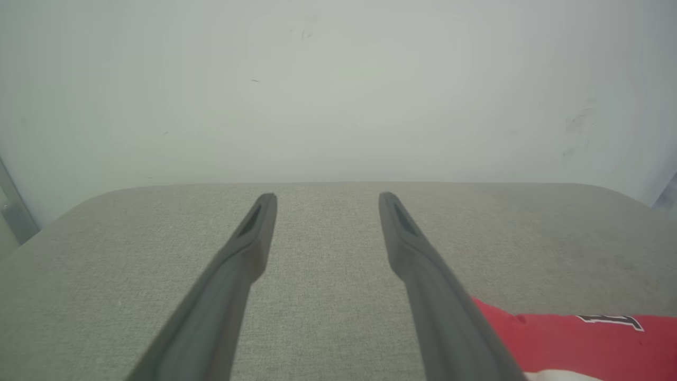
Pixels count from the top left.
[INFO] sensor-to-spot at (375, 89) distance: 58.6 centimeters.
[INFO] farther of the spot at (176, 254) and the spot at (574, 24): The spot at (574, 24).
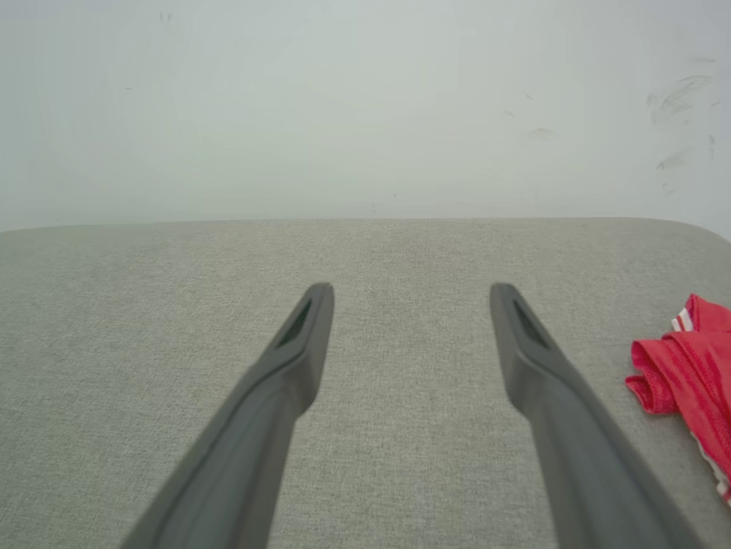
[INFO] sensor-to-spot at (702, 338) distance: 24.2 centimeters.
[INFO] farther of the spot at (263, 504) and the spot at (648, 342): The spot at (648, 342).
